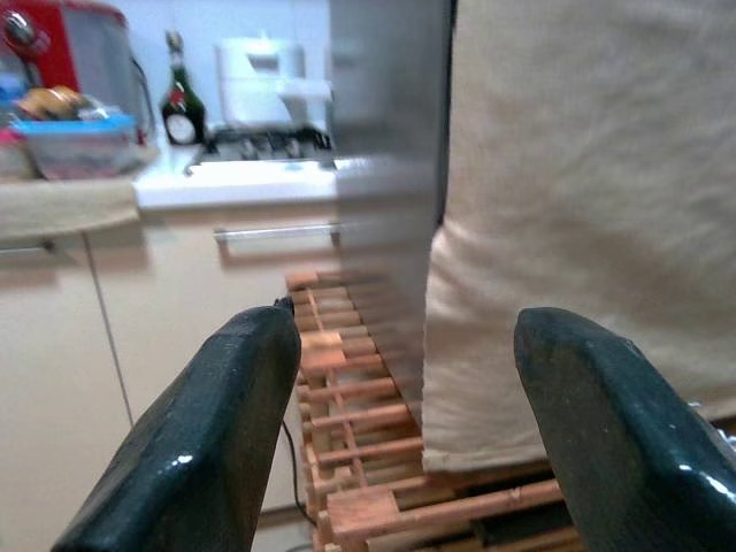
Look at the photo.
Operator: How far is the spot at pixel (67, 235) to the spot at pixel (71, 217)? [m]
Robot: ~0.033 metres.
Operator: Is it the spot at pixel (171, 139) or the spot at pixel (622, 430) that's farther from the camera?
Robot: The spot at pixel (171, 139).
Operator: In this photo, does the spot at pixel (67, 235) lie less than 1.5 metres from the point the shot was taken from? (yes/no)
Robot: Yes.
Operator: Compare the depth of the spot at pixel (67, 27) and the spot at pixel (71, 217). Which is farther?
Robot: The spot at pixel (67, 27).
Operator: The spot at pixel (551, 166) is it farther from camera than the spot at pixel (428, 484)? (yes/no)
Robot: No.
Operator: I'd like to know the distance between the spot at pixel (171, 139) and the spot at pixel (428, 484). [m]
Robot: ~0.859 metres.
Operator: how far is the spot at pixel (551, 166) from the spot at pixel (622, 430) in real life
[m]
Robot: ~0.268 metres.
